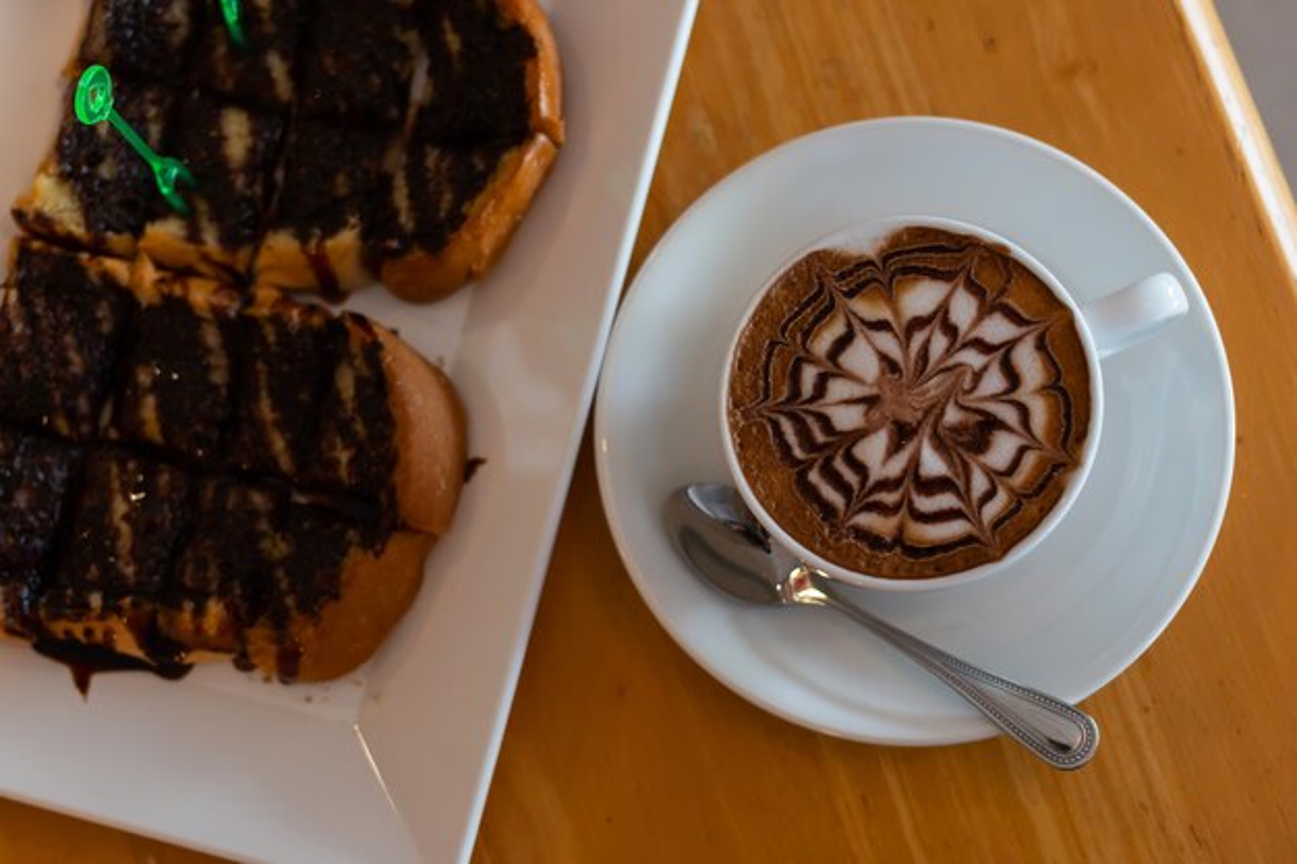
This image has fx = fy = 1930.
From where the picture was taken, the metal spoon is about forty-seven centimetres away.
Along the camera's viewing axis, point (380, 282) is fifty-four centimetres out.
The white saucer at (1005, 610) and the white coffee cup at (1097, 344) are seven centimetres apart.
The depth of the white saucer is forty-seven centimetres.
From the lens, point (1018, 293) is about forty-five centimetres away.
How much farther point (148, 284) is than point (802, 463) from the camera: eight centimetres.
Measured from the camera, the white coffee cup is forty-five centimetres away.
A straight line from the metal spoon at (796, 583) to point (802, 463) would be four centimetres long.
